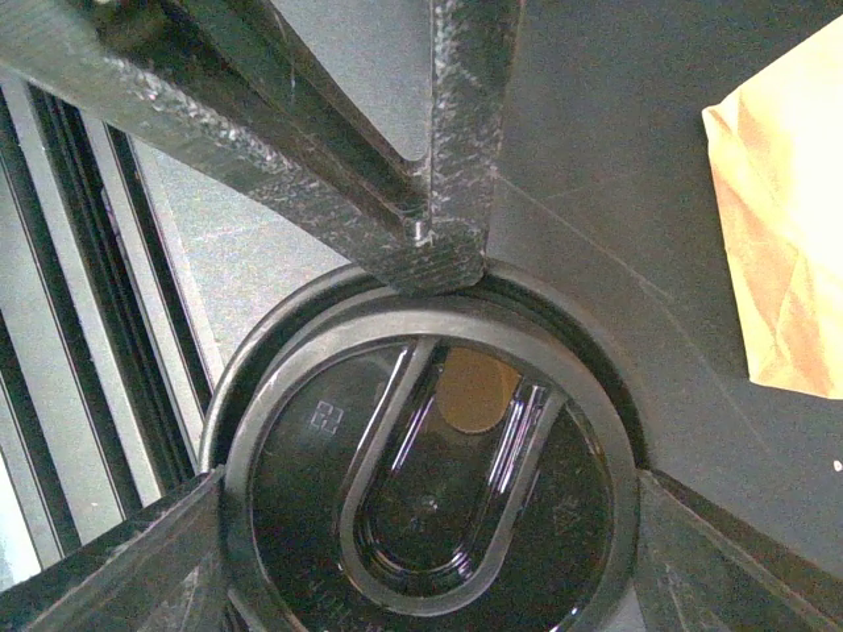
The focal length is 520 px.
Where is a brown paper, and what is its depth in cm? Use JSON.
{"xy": [773, 132], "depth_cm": 16.4}
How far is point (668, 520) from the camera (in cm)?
7.8
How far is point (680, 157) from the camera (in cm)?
20.4
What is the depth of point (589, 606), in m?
0.09
